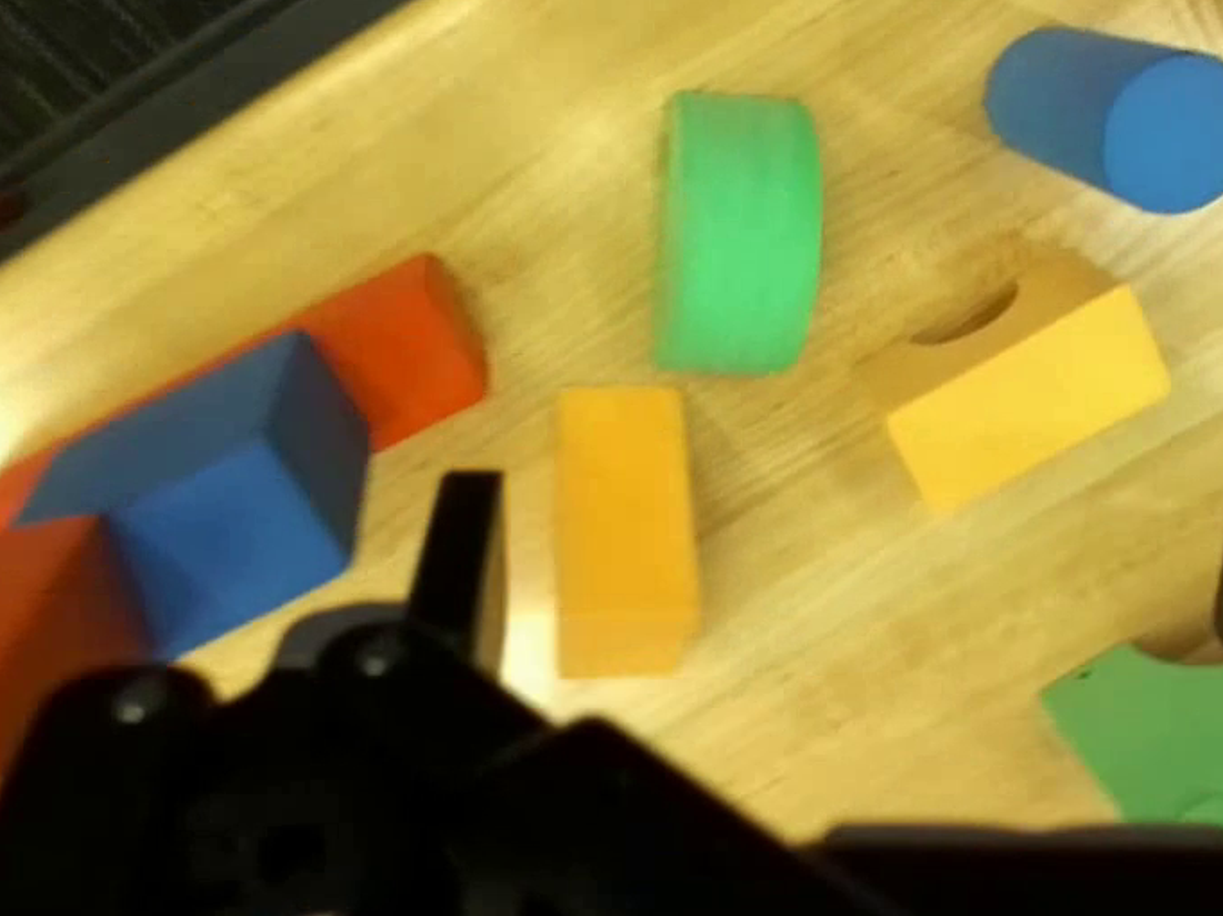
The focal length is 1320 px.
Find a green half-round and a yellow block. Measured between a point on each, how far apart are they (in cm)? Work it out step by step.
Green half-round: pixel (737, 235), depth ≈ 34.1 cm
Yellow block: pixel (626, 520), depth ≈ 37.4 cm
Difference in the image plane ≈ 8.3 cm
Depth difference = 37.4 - 34.1 = 3.3 cm
Total distance = √(difference in the image plane² + depth difference²) = √(8.3² + 3.3²) = 8.9 cm
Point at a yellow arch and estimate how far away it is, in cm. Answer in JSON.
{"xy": [1028, 398], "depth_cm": 36.7}
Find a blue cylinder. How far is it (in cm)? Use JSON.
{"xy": [1173, 128], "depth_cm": 30.1}
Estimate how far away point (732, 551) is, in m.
0.419
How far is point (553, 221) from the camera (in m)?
0.375
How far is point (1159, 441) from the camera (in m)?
0.420
